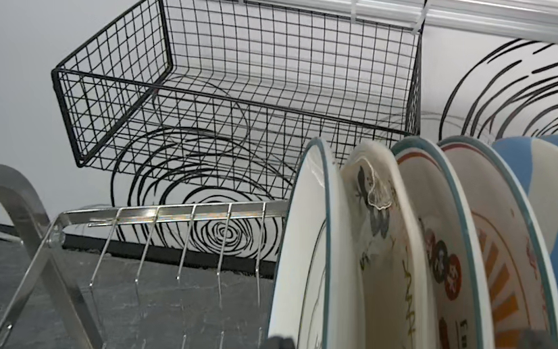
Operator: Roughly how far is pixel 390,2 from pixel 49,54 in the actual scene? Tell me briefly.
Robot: Around 42.1 cm.
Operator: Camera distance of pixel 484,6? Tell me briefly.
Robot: Estimated at 38.7 cm.
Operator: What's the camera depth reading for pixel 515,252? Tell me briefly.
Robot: The camera is 15.9 cm from pixel 515,252.
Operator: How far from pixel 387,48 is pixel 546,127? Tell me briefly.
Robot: It's about 21.9 cm.
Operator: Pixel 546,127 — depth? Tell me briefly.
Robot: Close to 47.7 cm.
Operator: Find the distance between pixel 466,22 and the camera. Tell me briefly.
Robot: Estimated at 40.5 cm.
